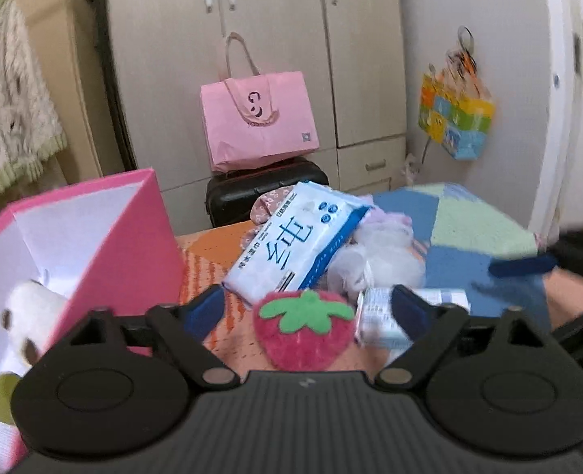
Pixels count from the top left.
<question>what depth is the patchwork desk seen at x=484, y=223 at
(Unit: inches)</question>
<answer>11.8 inches.</answer>
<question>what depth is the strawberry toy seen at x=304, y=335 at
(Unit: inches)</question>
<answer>6.8 inches.</answer>
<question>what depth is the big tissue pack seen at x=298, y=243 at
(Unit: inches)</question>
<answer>9.1 inches.</answer>
